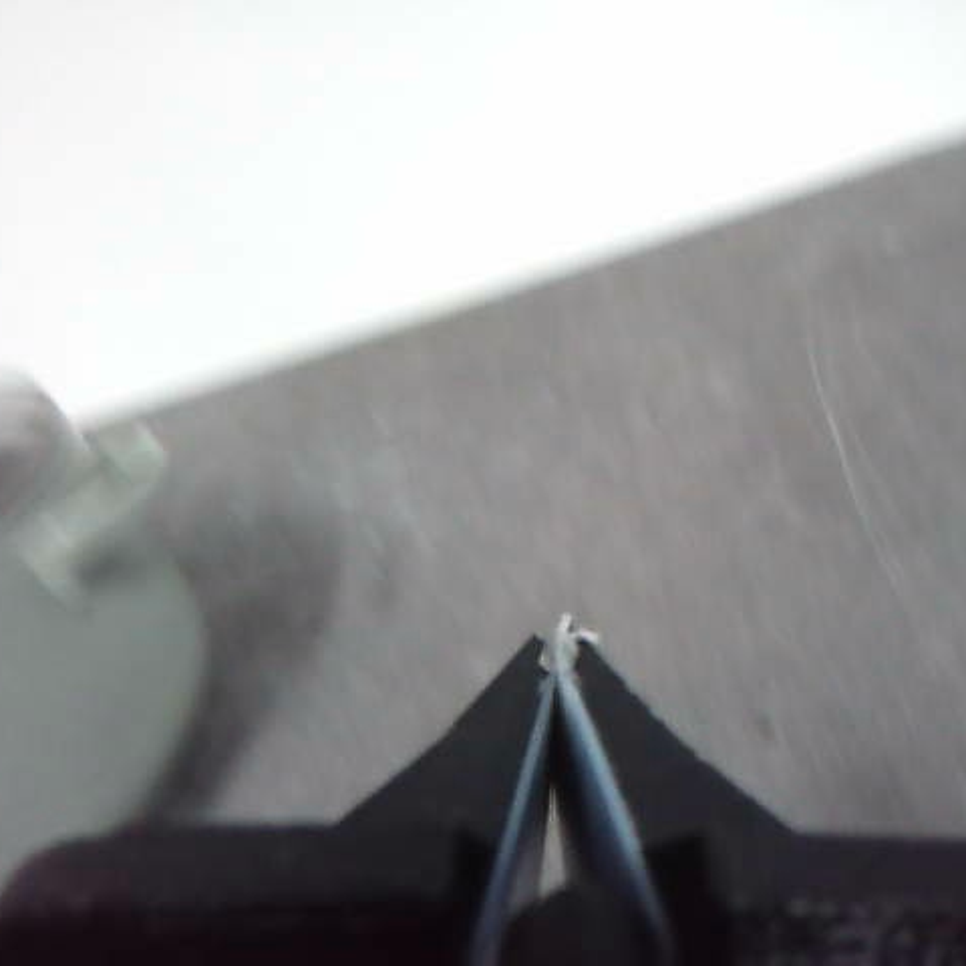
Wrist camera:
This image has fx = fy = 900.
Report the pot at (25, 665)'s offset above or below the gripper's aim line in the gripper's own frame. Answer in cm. Move the gripper 9.3 cm down.
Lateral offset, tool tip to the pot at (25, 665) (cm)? 17.8 cm left, more or less.
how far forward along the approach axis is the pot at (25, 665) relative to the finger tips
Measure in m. 0.153 m along the approach axis.
